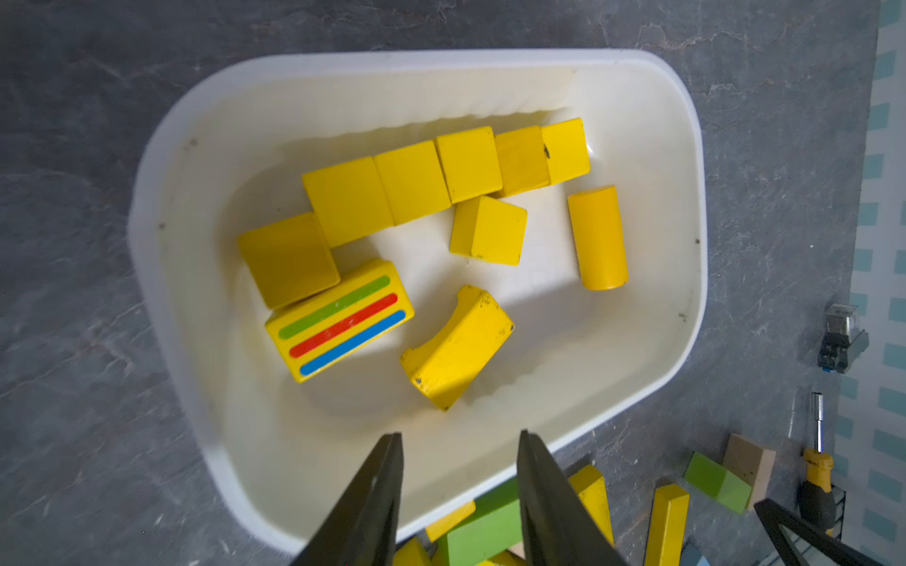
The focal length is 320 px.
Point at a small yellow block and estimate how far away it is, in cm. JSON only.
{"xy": [441, 366], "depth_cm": 16.2}
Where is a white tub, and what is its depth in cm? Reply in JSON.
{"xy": [281, 116], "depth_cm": 11.1}
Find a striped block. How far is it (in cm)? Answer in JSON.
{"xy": [325, 327], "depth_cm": 13.7}
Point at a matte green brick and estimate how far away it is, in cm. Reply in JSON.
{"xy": [709, 476], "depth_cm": 29.7}
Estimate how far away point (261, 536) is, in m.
0.103
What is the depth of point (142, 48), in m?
0.127
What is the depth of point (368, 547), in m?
0.065
